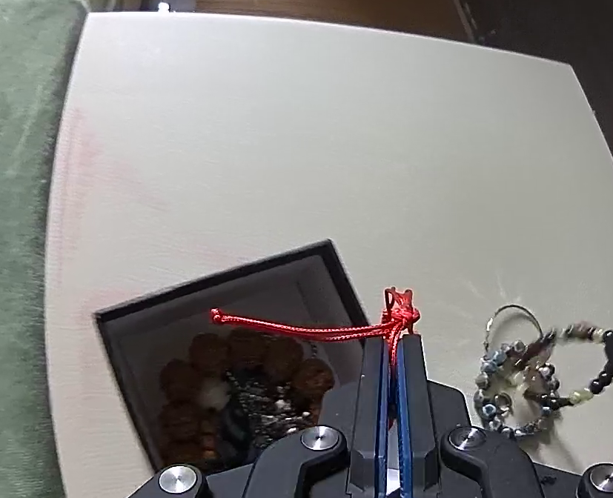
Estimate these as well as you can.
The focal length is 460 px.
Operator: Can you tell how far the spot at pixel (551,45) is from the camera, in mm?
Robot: 792 millimetres
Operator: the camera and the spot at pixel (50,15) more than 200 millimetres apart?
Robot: Yes
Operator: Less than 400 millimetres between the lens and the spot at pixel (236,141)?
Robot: Yes
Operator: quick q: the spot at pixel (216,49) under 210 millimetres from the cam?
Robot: No
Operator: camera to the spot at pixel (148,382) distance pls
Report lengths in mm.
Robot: 179 millimetres
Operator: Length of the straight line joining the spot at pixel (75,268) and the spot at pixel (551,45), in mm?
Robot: 956 millimetres
